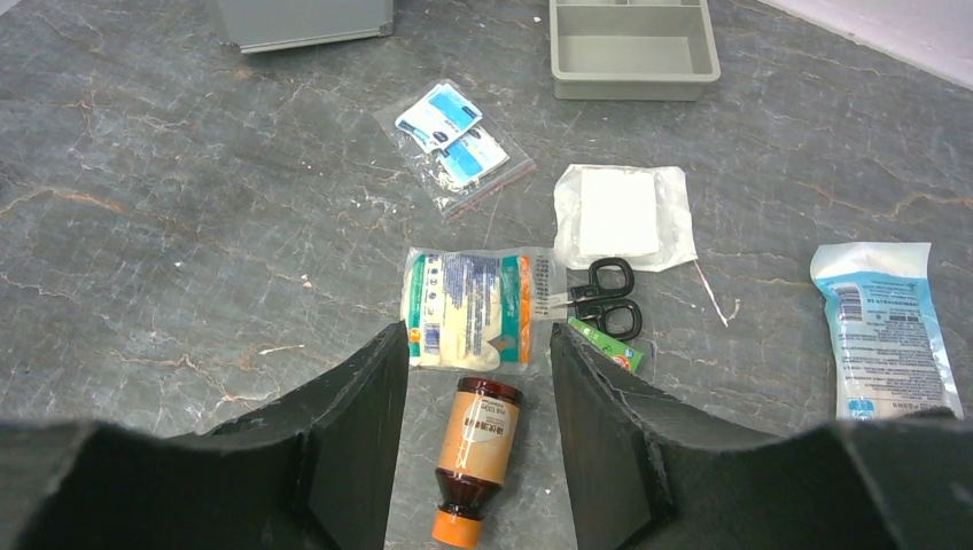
Distance from the jaw tips to the white packet at x=870, y=277 along the approach axis?
A) 11.6 inches
B) 5.8 inches
Answer: B
State the lateral offset of the white packet at x=870, y=277 with respect to the gripper tips.
A) left by 11.3 inches
B) right by 11.3 inches
Answer: B
